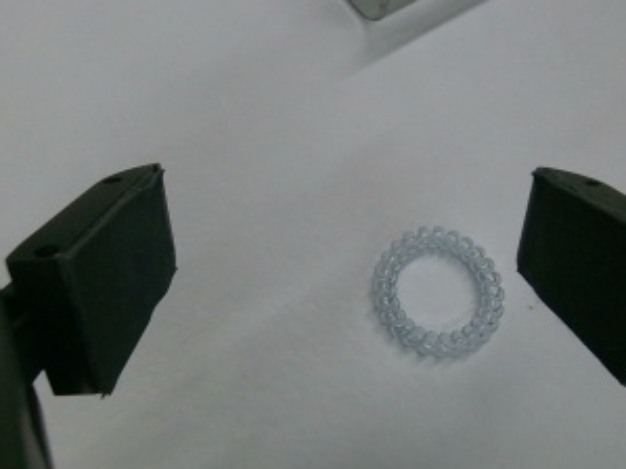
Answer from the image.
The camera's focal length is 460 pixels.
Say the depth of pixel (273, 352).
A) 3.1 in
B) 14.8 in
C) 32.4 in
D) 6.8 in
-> D
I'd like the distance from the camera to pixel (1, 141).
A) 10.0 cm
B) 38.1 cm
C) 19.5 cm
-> C
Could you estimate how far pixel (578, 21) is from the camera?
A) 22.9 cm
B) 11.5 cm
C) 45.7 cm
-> A
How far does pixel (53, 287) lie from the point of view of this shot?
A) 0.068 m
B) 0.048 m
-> A
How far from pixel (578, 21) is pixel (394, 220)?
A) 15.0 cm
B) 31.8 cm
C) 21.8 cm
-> A
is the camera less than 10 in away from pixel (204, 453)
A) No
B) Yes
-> B
